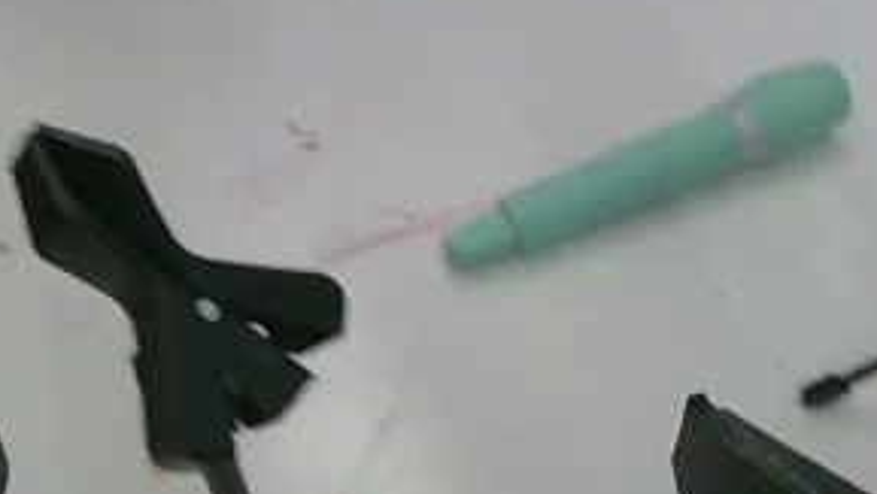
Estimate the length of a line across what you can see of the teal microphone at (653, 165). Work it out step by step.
True size ~ 23.4 cm
Edge pixels: (445, 249), (848, 88)
Size in the image = sqrt((848 - 445)**2 + (249 - 88)**2) = 434 px
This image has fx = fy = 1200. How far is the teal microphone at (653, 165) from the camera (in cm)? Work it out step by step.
Depth = focal length * true size / size in the image = 1200 * 23.4 / 434 = 64.7 cm
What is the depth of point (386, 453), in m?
0.569
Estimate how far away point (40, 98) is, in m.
0.714
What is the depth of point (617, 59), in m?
0.708
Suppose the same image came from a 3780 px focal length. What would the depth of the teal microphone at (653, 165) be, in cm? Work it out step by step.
Depth = focal length * true size / size in the image = 3780 * 23.4 / 434 = 203.8 cm
